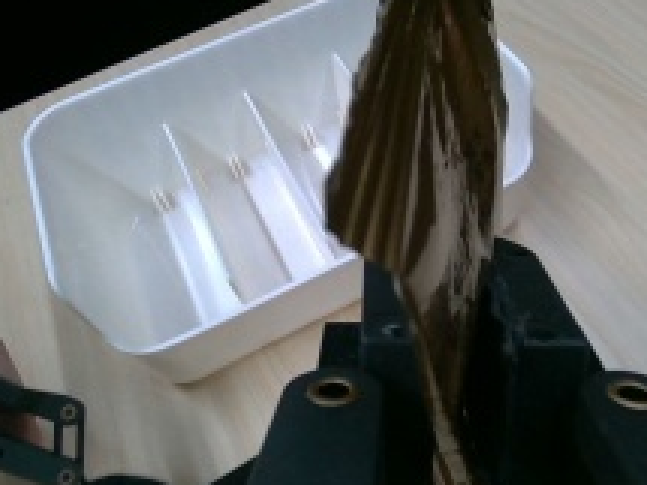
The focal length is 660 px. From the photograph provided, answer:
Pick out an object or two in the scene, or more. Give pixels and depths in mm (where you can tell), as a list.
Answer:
- pouch [425, 164]
- tray [82, 140]: 366 mm

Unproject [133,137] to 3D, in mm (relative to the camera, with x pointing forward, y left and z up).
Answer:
(378, 106, 60)

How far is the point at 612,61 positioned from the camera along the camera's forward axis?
1.390ft

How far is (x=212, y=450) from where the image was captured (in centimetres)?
32.0

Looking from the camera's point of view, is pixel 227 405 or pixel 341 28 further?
pixel 341 28

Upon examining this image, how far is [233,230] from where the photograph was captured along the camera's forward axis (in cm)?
39.5

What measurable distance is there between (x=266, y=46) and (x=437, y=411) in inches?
12.67

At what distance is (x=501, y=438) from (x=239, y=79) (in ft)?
1.079

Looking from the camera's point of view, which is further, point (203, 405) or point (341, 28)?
point (341, 28)

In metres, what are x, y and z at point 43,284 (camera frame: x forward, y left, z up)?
(0.407, 0.167, -0.025)

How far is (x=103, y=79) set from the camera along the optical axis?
20.62 inches

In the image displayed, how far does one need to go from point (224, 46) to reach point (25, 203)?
0.622 ft

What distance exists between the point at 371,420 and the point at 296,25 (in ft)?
1.089

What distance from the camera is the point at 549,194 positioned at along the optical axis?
0.369 m

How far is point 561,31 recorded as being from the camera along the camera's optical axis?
0.453 meters

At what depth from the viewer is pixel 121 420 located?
340mm

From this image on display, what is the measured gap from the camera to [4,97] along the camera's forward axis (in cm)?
117.1

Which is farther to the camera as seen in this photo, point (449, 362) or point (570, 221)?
point (570, 221)
